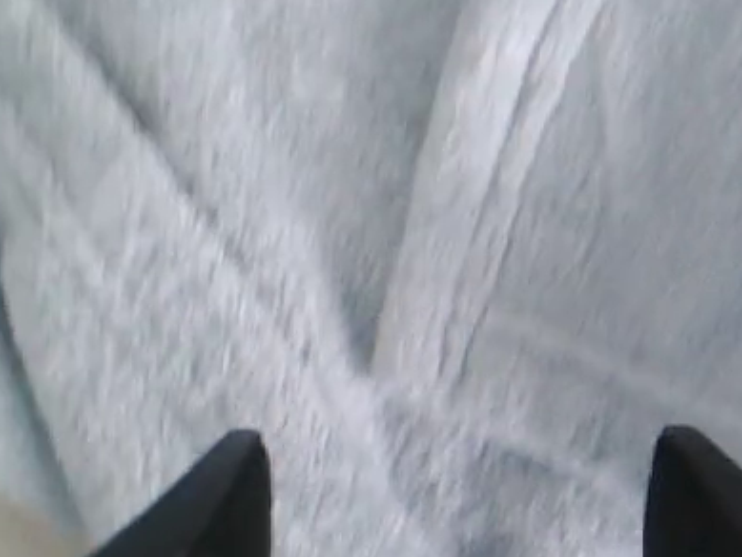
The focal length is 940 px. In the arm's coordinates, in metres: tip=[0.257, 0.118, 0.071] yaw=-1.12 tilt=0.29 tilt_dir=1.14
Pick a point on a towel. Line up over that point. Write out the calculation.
Towel: at (453, 161)
Spot straight below the gripper: (527, 348)
Offset right in the picture ≈ -0.017 m
Offset up in the picture ≈ 0.039 m
Picture right, in the arm's axes = (cos(yaw), sin(yaw)) = (cos(-1.12), sin(-1.12)) = (0.436, -0.900)
Picture up, in the arm's axes = (-sin(yaw), cos(yaw)) = (0.900, 0.436)
Move = offset right * picture right + offset up * picture up = -0.017 * (0.436, -0.900) + 0.039 * (0.900, 0.436) = (0.028, 0.032) m
Goal = tip + move = (0.257, 0.118) + (0.028, 0.032) = (0.285, 0.150) m
Length of the move = sqrt(0.028^2 + 0.032^2) = 0.043 m
Lined up already (within 0.02 m)? 0.043 >= 0.02, so no
